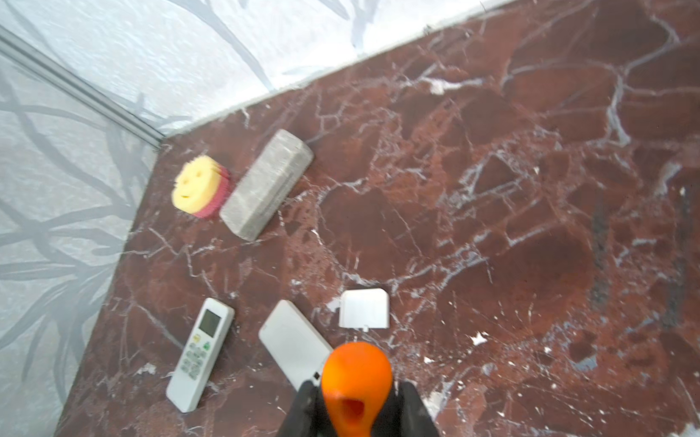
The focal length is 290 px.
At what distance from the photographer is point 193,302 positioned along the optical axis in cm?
45.1

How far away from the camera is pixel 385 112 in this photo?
0.41 metres

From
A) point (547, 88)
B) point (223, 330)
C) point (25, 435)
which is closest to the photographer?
point (547, 88)

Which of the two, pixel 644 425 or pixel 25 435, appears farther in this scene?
pixel 25 435

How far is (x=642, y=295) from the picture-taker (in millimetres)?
215

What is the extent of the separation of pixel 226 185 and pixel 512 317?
0.47 meters

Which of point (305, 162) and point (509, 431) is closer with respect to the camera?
point (509, 431)

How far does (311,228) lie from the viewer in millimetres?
396

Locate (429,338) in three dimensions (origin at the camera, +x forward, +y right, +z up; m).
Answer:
(0.273, 0.077, -0.110)

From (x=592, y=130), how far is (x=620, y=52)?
8.7 centimetres

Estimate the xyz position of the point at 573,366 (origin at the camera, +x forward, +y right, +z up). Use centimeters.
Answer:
(21.7, 17.5, -10.9)

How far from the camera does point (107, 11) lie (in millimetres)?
502

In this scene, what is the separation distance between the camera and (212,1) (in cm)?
47.1

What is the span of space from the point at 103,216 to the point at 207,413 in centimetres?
54.5

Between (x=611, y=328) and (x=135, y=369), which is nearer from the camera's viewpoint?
(x=611, y=328)

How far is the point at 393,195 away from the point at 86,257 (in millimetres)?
699

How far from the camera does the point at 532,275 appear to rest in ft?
0.83

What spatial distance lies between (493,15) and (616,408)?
0.42 meters

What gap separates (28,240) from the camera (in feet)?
1.84

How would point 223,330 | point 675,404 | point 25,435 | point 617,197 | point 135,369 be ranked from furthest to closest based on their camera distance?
point 25,435 > point 135,369 > point 223,330 > point 617,197 > point 675,404

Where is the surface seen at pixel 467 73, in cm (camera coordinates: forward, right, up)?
(37.0, 14.9, 17.2)

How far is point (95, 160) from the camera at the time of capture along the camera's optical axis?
2.185 ft

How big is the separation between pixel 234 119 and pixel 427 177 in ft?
1.46
